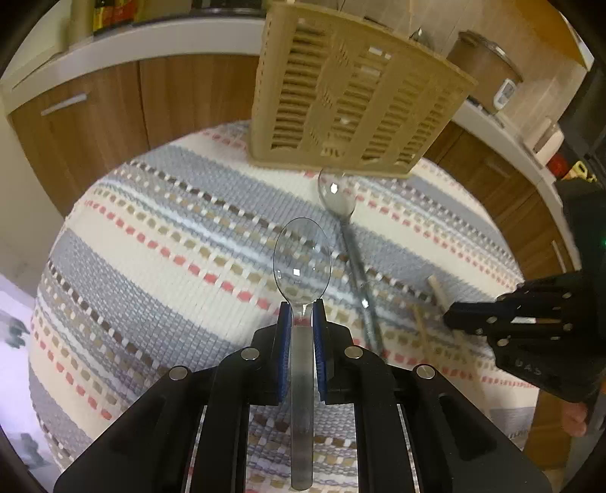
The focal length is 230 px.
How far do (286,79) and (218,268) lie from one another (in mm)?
138

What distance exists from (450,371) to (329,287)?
0.429ft

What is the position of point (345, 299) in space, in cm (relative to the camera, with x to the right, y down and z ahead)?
(3.0, 3.4, 15.9)

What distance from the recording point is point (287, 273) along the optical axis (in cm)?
14.7

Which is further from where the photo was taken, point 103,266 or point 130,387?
point 103,266

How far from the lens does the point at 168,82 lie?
234 millimetres

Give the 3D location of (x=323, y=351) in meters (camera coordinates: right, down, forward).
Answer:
(0.008, 0.039, 0.085)

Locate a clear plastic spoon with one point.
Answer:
(301, 261)

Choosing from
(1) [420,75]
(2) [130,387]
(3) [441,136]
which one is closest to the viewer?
(2) [130,387]

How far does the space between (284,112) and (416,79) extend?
0.357ft

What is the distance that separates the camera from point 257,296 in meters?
0.146

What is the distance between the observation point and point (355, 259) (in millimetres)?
176

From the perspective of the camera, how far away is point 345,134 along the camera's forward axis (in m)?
0.177

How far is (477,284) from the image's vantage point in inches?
7.83

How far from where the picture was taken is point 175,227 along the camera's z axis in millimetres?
153

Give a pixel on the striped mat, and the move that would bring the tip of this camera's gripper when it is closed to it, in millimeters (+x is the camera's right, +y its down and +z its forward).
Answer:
[152,265], offset (-103, -25, 5)

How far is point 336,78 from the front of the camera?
129 mm

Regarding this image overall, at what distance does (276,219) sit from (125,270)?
4.78 inches

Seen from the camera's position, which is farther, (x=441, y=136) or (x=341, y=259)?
(x=441, y=136)
